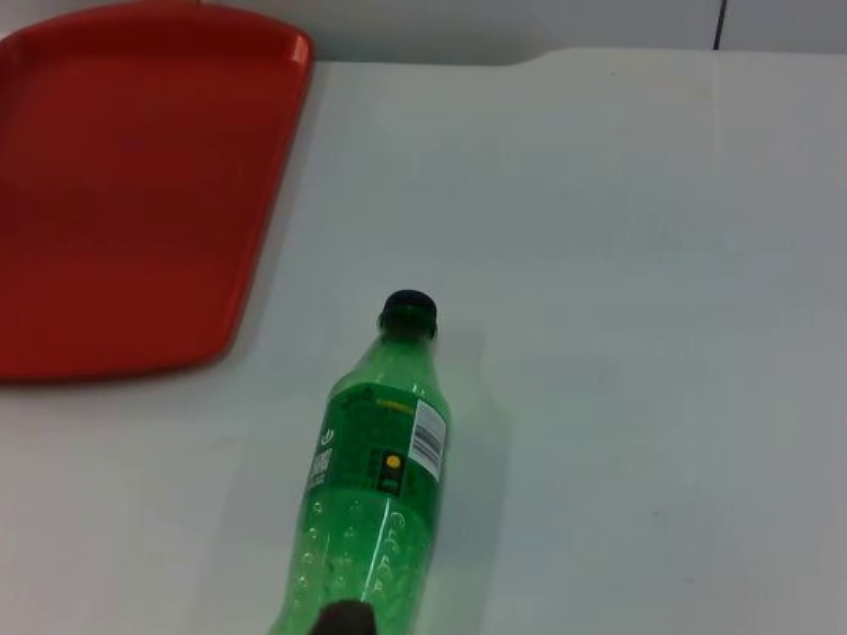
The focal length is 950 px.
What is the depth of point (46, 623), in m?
0.441
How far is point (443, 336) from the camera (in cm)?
54.4
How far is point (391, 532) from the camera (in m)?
0.401
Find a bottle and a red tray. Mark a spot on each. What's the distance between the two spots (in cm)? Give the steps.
Bottle: at (369, 502), depth ≈ 40.1 cm
Red tray: at (101, 168), depth ≈ 66.1 cm
Difference in the image plane ≈ 28.3 cm
Depth difference = 66.1 − 40.1 = 26.0 cm
Total distance = √(difference in the image plane² + depth difference²) = √(28.3² + 26.0²) = 38.4 cm
